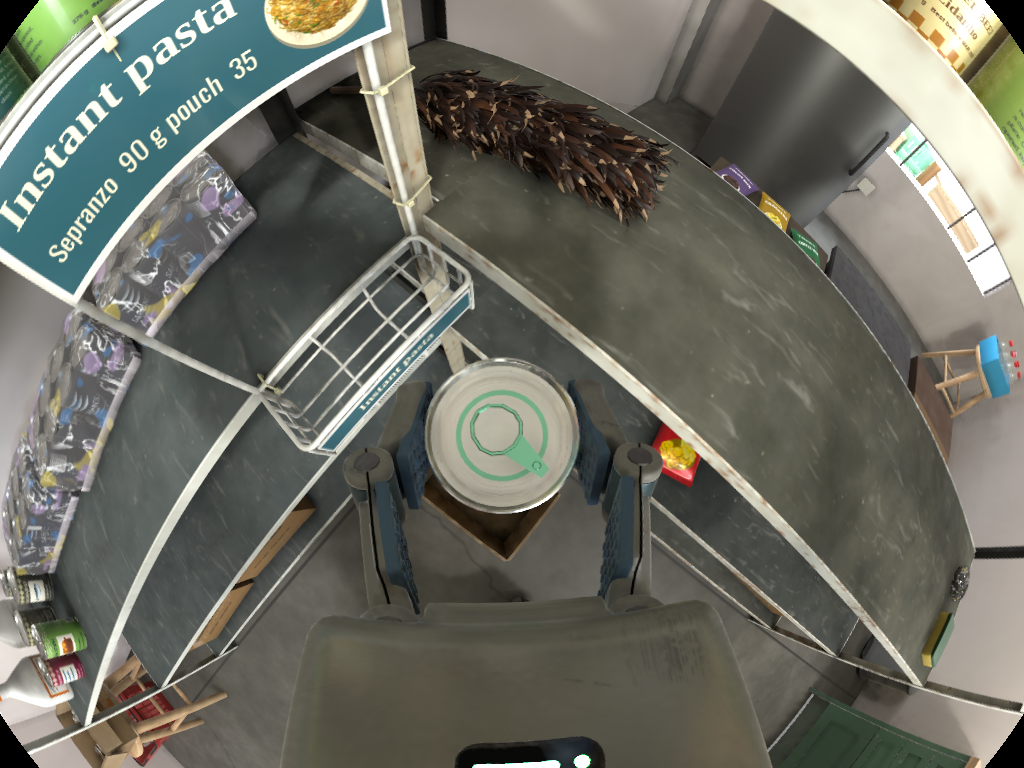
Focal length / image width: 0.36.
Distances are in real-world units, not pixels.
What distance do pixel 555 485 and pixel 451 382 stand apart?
5.1cm

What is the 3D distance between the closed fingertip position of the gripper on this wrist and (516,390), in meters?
0.015

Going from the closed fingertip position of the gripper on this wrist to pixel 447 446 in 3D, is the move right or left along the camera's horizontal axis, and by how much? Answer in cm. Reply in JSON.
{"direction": "left", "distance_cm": 1.8}

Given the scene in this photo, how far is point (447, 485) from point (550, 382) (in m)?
0.051

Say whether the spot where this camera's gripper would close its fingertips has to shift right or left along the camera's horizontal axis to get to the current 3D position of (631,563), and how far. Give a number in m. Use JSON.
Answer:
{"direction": "right", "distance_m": 0.030}

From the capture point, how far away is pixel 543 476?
0.405 ft

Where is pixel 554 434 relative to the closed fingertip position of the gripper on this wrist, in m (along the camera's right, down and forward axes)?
(0.019, 0.002, -0.008)

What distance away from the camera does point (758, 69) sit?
0.749 m

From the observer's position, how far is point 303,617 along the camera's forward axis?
0.809 metres

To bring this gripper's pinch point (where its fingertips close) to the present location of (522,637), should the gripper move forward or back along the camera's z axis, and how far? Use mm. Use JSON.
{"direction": "back", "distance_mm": 90}

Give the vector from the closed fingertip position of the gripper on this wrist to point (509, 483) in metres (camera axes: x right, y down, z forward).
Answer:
(0.003, 0.019, -0.013)

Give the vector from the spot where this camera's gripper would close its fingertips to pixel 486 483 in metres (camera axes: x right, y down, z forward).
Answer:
(-0.005, 0.019, -0.013)

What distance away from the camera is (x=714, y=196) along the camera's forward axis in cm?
36.6

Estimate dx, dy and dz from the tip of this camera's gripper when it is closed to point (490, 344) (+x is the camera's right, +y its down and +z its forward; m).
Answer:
(-0.032, -0.081, 0.471)

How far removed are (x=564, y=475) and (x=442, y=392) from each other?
0.051 meters

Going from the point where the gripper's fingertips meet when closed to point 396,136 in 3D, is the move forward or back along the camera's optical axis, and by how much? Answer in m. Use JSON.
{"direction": "forward", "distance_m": 0.093}

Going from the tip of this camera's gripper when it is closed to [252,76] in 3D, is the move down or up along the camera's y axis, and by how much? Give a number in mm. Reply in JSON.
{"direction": "up", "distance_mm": 168}

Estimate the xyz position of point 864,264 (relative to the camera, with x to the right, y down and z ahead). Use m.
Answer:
(1.982, -0.672, 1.304)

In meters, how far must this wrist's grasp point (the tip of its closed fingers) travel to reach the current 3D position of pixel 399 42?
0.248

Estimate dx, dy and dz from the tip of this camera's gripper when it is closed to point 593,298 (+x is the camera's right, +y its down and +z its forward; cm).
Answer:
(7.7, -9.2, 18.1)
